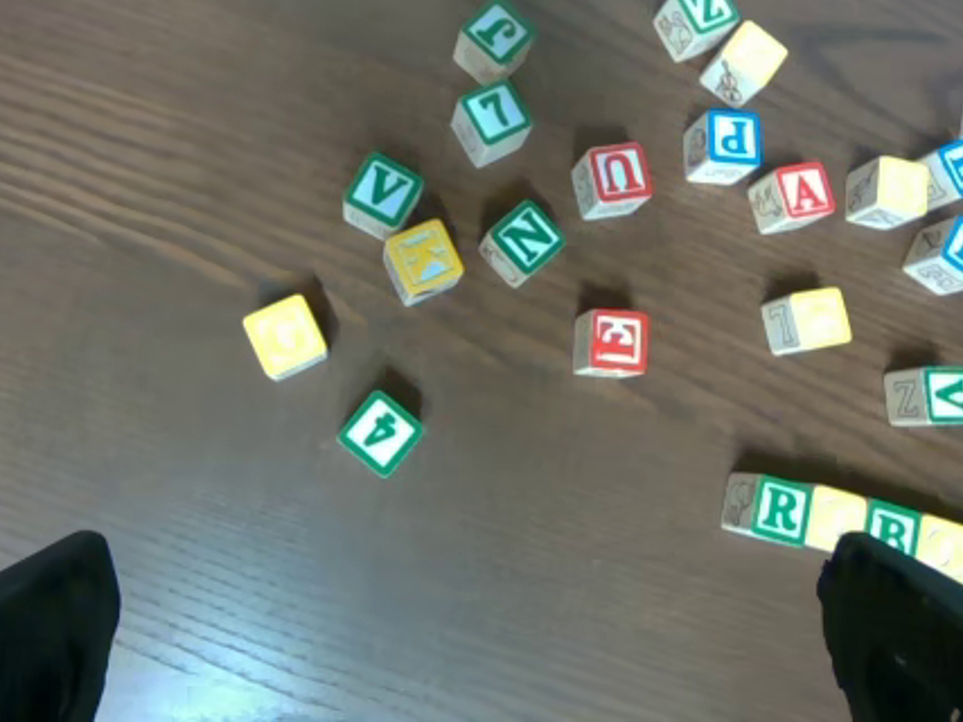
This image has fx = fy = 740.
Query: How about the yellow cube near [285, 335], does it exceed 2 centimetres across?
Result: Yes
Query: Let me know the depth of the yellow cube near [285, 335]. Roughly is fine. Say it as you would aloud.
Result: Thirty-four centimetres
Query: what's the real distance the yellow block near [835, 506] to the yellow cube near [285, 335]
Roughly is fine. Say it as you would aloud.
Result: Twenty-eight centimetres
